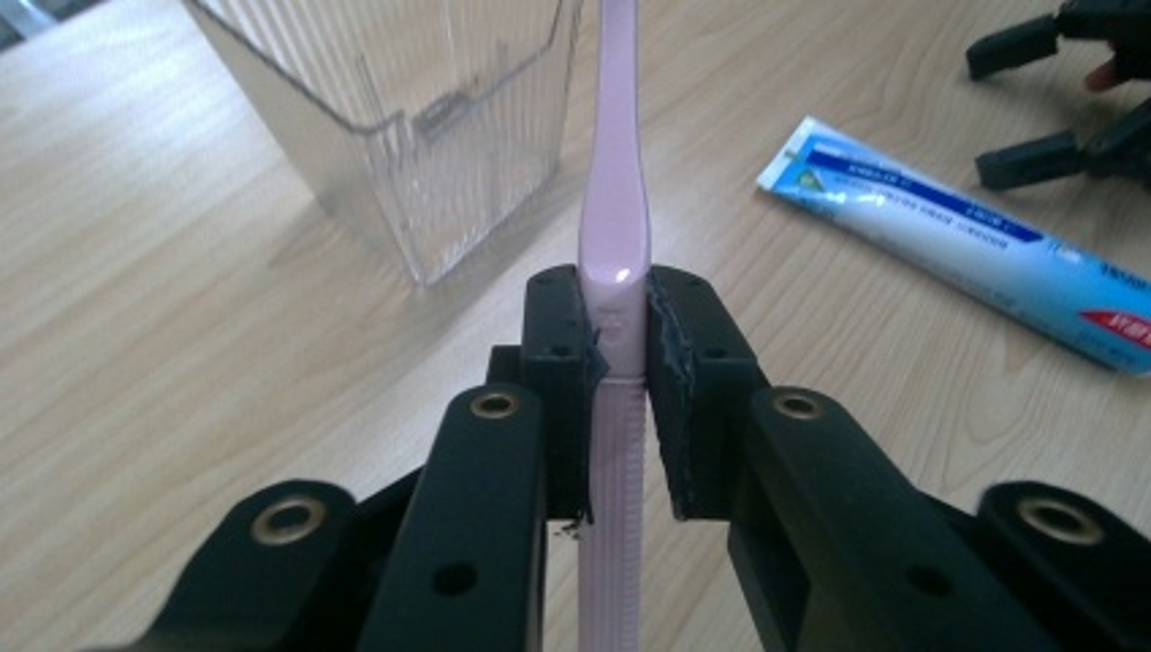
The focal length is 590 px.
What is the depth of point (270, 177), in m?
0.29
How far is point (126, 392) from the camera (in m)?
0.24
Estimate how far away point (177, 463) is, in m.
0.23
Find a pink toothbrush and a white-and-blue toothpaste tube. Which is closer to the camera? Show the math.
Pink toothbrush: at (612, 226), depth ≈ 9.2 cm
White-and-blue toothpaste tube: at (1081, 300), depth ≈ 25.6 cm
Compare the depths: 9.2 < 25.6
Closer to the camera: pink toothbrush
